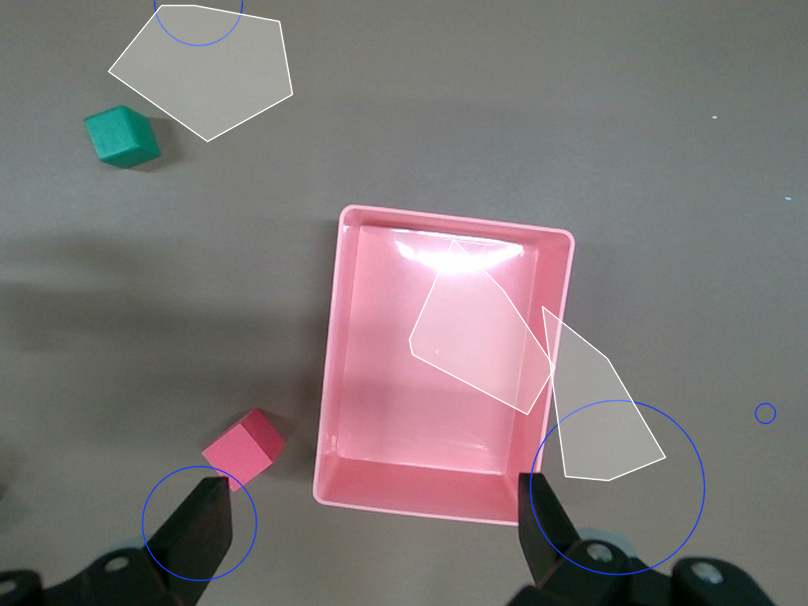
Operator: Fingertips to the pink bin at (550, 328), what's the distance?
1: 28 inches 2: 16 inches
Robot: 2
